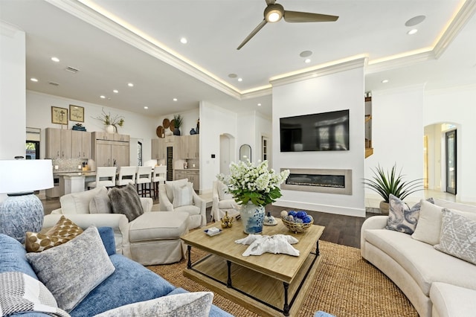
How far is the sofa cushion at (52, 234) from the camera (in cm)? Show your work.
Edge pixels: (25, 249), (76, 224)
Actual size ≈ 37.0 cm
Size in pixels = √((76 - 25)² + (249 - 224)²) = 57 px
Focal length ≈ 190 px
Distance = focal length × actual size / size in pixels = 190 × 37.0 / 57 = 123.3 cm
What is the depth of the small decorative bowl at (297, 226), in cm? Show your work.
Edge pixels: (282, 222), (313, 223)
Actual size ≈ 30.8 cm
Size in pixels = √((313 - 282)² + (223 - 222)²) = 31 px
Distance = focal length × actual size / size in pixels = 190 × 30.8 / 31 = 188.8 cm
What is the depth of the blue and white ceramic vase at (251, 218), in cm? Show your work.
Edge pixels: (250, 202), (250, 234)
Actual size ≈ 32.5 cm
Size in pixels = 234 - 202 = 32 px
Distance = focal length × actual size / size in pixels = 190 × 32.5 / 32 = 193.0 cm
